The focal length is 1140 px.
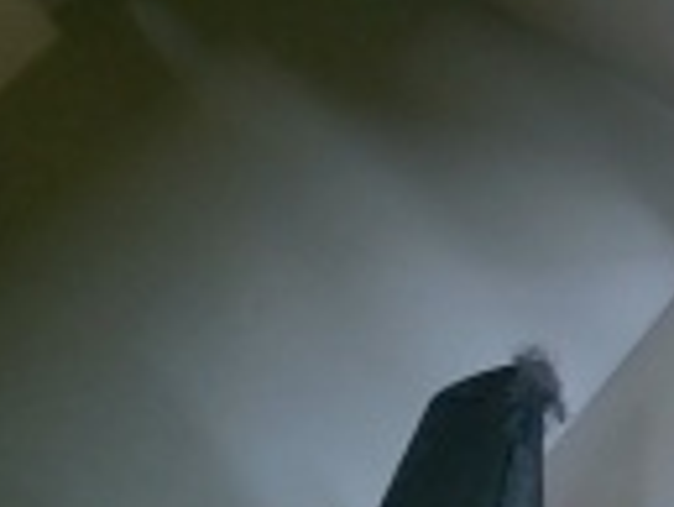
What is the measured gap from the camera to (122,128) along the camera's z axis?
200 mm

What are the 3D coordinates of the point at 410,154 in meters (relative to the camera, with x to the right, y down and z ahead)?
(0.012, -0.015, 0.182)

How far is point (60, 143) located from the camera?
0.662ft

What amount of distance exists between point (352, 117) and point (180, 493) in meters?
0.064

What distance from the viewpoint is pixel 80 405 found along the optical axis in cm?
17.8

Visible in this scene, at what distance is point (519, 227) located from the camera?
0.171 m

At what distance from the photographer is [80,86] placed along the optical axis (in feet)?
0.677

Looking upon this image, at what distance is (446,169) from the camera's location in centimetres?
17.9

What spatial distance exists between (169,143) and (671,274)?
8.3 centimetres

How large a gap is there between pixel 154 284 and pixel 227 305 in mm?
12

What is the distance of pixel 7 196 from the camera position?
19.9 centimetres

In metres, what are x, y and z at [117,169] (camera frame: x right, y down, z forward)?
(-0.033, -0.013, 0.196)

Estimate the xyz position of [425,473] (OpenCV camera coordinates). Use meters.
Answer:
(0.006, 0.016, 0.081)

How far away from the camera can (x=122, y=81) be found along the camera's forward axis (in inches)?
8.05

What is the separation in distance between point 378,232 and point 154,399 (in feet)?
0.133

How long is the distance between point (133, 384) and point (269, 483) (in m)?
0.027

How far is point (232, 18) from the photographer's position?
0.671 ft
